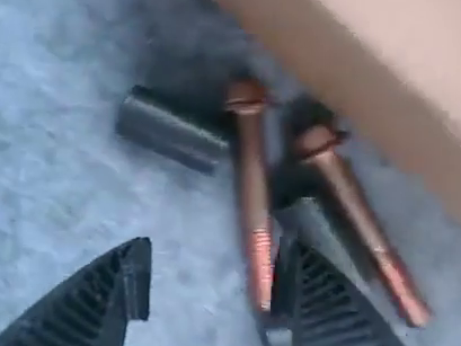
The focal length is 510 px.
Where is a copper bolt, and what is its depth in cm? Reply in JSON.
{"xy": [318, 141], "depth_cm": 16.4}
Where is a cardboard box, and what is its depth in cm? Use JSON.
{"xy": [414, 3], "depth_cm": 17.6}
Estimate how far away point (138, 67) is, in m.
0.176
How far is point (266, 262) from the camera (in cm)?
16.7
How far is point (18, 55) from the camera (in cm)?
17.4
